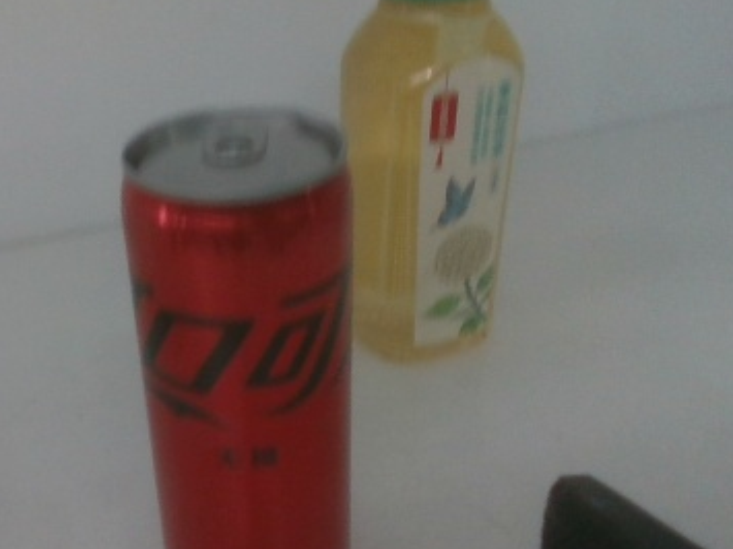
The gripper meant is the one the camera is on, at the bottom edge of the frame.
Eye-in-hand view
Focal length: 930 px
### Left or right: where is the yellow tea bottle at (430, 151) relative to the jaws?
Right

